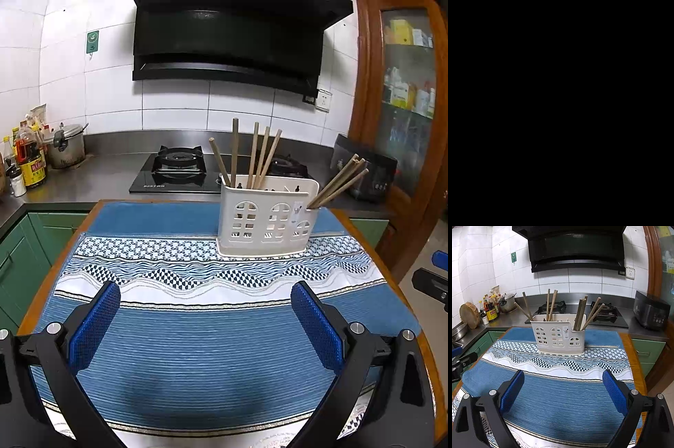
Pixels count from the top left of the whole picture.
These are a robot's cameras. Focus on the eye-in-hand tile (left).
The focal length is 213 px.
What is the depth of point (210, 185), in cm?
72.3
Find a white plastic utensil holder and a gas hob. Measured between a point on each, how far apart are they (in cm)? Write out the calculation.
White plastic utensil holder: at (268, 221), depth ≈ 36.0 cm
Gas hob: at (176, 172), depth ≈ 78.6 cm
Offset in the image plane ≈ 28.8 cm
Depth offset = 78.6 − 36.0 = 42.6 cm
Distance = √(offset in the image plane² + depth offset²) = √(28.8² + 42.6²) = 51.4 cm
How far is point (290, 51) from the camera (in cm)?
68.4
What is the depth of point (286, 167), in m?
0.81
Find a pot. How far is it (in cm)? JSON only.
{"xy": [68, 145], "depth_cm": 78.8}
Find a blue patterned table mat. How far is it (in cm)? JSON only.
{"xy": [204, 338], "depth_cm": 26.4}
